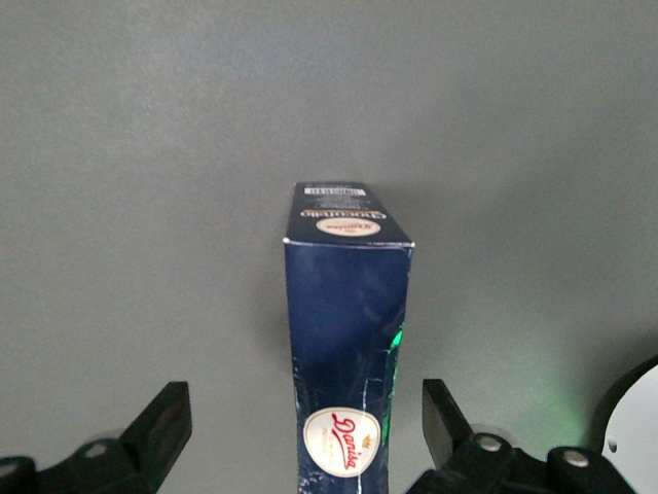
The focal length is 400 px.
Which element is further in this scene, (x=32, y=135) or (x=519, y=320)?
(x=519, y=320)

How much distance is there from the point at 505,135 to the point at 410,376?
173 mm

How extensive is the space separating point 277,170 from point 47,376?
21.5 centimetres

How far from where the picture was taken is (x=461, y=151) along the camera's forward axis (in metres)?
0.238

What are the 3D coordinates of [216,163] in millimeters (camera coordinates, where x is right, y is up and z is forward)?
(-68, 52, 233)

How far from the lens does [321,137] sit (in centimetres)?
23.0

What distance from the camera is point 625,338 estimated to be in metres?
0.286

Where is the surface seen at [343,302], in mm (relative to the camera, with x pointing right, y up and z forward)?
(4, -15, 119)

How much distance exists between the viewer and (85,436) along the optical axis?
29.1 centimetres

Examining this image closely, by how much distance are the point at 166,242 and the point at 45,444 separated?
0.611ft

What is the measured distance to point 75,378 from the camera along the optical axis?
27.6cm

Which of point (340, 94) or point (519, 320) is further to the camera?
point (519, 320)

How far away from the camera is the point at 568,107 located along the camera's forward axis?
0.233 meters

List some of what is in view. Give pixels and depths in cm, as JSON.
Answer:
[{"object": "box", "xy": [349, 350], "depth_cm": 12.3}]

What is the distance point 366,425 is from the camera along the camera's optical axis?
133 mm

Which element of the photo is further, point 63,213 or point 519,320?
point 519,320

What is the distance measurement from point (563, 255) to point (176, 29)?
271 mm

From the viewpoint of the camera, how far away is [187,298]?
0.261 meters
